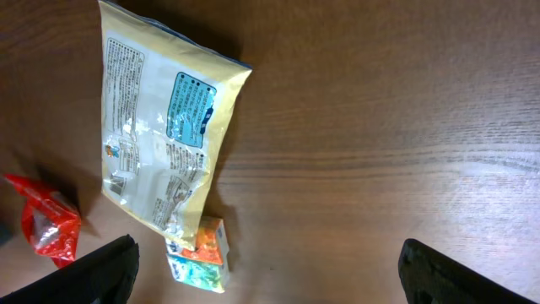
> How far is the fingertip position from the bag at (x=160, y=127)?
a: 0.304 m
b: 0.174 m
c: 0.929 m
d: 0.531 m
b
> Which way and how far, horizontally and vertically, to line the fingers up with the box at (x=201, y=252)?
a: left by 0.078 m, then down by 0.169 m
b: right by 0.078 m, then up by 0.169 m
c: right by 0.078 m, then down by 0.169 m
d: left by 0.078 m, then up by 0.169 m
a
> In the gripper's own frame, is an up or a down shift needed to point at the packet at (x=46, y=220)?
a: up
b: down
b
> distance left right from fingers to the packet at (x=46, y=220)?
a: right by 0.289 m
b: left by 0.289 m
b
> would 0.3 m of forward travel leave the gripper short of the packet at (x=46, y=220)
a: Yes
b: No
b
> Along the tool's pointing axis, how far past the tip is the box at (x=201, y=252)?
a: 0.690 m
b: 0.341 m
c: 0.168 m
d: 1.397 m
c
